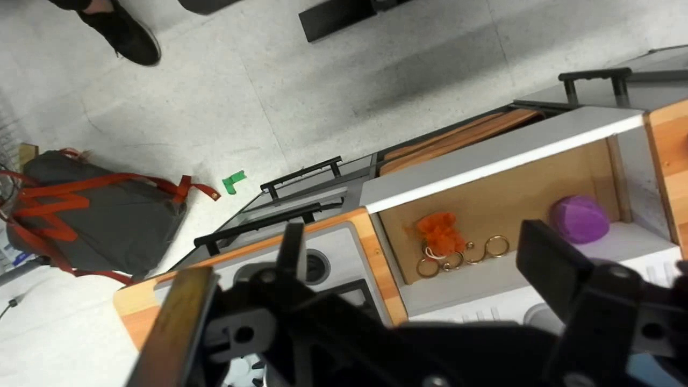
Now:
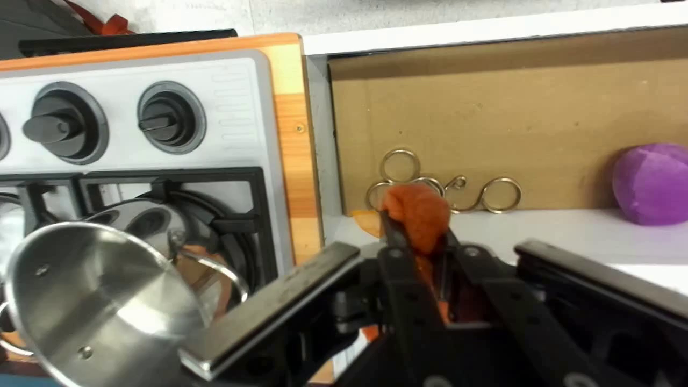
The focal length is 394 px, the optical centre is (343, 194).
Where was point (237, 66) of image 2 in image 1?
[340, 233]
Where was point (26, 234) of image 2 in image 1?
hidden
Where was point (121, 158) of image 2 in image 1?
hidden
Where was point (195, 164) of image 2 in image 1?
[327, 286]
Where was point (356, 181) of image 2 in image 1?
[408, 262]
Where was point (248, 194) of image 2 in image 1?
[361, 294]
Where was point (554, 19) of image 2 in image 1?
[488, 164]
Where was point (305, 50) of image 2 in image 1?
[368, 212]
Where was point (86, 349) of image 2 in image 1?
out of view
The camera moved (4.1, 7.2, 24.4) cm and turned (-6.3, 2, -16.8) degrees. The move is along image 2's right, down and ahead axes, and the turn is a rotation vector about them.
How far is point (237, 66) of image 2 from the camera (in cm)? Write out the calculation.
Match in image 1: (340, 233)
Lens distortion: small
With the camera's turn undone = (340, 233) rotated by (6.3, -2, 16.8) degrees = (322, 186)
Shift in y = 186 - 66 = 120 px
Pixels from centre = 186 - 194 = -8 px
Depth = (focal length * move down - pixels from centre * move ahead) / shift = (394 * 7.2 - (-8) * 24.4) / 120 = (2836.8 - (-195.2)) / 120 = 3032 / 120 = 25.3 cm
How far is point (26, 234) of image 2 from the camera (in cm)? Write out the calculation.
Match in image 1: hidden, so can't triangulate
Depth: about 30.3 cm
